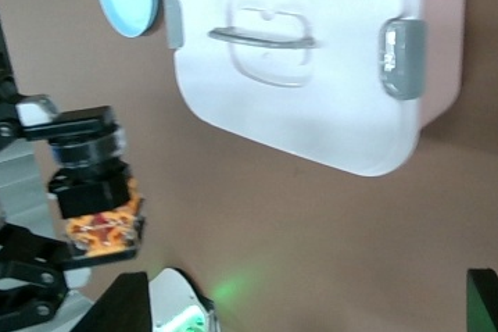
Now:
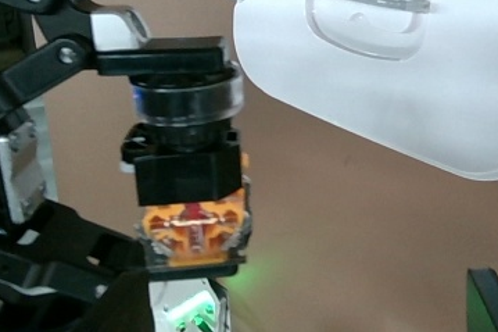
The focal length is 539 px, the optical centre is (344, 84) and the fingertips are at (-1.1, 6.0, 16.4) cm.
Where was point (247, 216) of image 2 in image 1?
[135, 219]
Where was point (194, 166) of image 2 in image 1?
[94, 190]
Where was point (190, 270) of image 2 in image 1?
[103, 257]
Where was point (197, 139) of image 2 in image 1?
[95, 173]
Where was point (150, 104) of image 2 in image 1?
[62, 155]
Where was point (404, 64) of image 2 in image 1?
[304, 90]
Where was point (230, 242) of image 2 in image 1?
[127, 236]
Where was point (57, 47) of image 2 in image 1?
out of view
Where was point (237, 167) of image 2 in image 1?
[125, 188]
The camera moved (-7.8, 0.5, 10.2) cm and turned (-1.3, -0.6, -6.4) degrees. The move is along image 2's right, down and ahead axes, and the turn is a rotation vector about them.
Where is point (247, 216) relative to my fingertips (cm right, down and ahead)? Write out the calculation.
In image 1: (135, 219)
Lens distortion: small
Without the rotation = (135, 219) rotated by (1.3, 0.6, 6.4) degrees = (130, 182)
Shift in x = 130 − 247 = -117 px
Pixels from centre = 130 − 344 = -214 px
Depth = (focal length × move right − pixels from centre × move ahead) ÷ shift = (539 × (-7.8) − (-214) × 10.2) ÷ (-117) = (-4204.2 − (-2182.8)) ÷ (-117) = -2021.4 ÷ (-117) = 17.3 cm
Right of the camera = (x − centre x) × depth ÷ focal length = (247 − 344) × 17.3 ÷ 539 = -3.1 cm
Down from the camera = (y − centre y) × depth ÷ focal length = (216 − 84) × 17.3 ÷ 539 = 4.2 cm
Offset = (right, down, depth) − fingertips = (-3.1, 4.2, 17.3) − (-1.1, 6.0, 16.4) = (-2.0, -1.8, 0.9) cm
Is that point where the fingertips would close? maybe
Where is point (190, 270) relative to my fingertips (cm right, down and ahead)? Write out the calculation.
In image 1: (103, 257)
Lens distortion: small
Without the rotation = (103, 257) rotated by (1.3, 0.6, 6.4) degrees = (94, 216)
Shift in x = 94 − 190 = -96 px
Pixels from centre = 94 − 344 = -250 px
Depth = (focal length × move right − pixels from centre × move ahead) ÷ shift = (539 × (-7.8) − (-250) × 10.2) ÷ (-96) = (-4204.2 − (-2550)) ÷ (-96) = -1654.2 ÷ (-96) = 17.2 cm
Right of the camera = (x − centre x) × depth ÷ focal length = (190 − 344) × 17.2 ÷ 539 = -4.9 cm
Down from the camera = (y − centre y) × depth ÷ focal length = (270 − 84) × 17.2 ÷ 539 = 5.9 cm
Offset = (right, down, depth) − fingertips = (-4.9, 5.9, 17.2) − (-1.1, 6.0, 16.4) = (-3.8, -0.1, 0.8) cm
Is that point where the fingertips would close? maybe
